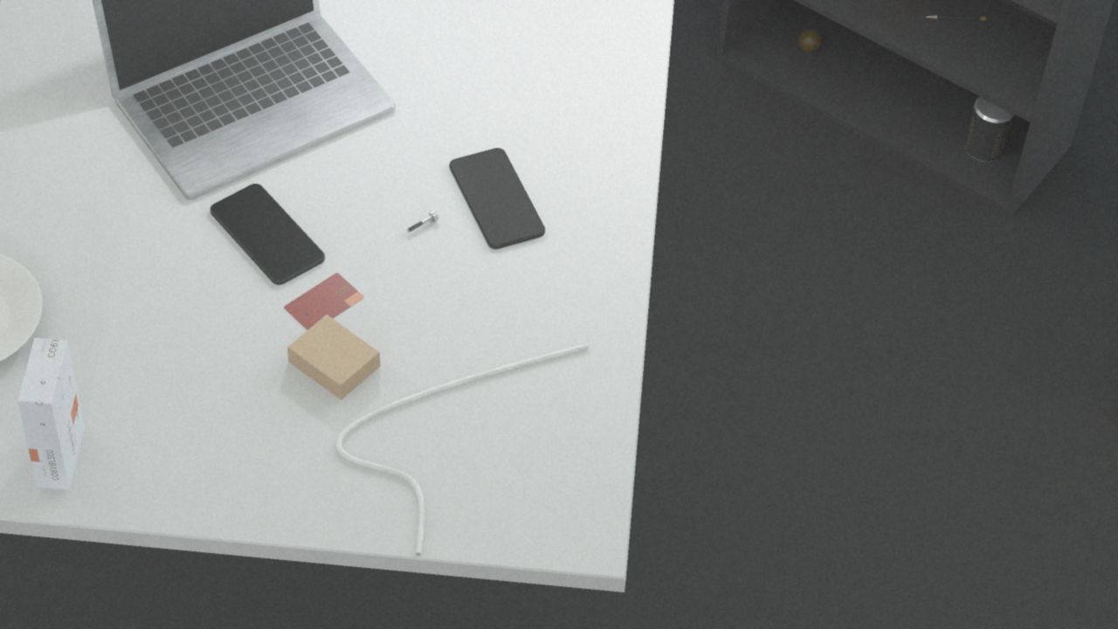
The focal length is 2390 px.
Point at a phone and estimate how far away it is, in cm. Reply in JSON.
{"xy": [497, 198], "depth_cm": 304.2}
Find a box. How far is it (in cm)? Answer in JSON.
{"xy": [334, 356], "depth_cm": 284.3}
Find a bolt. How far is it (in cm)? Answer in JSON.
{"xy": [431, 217], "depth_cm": 301.5}
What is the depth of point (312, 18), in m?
3.231
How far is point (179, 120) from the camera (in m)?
3.101
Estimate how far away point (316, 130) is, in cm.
310.0
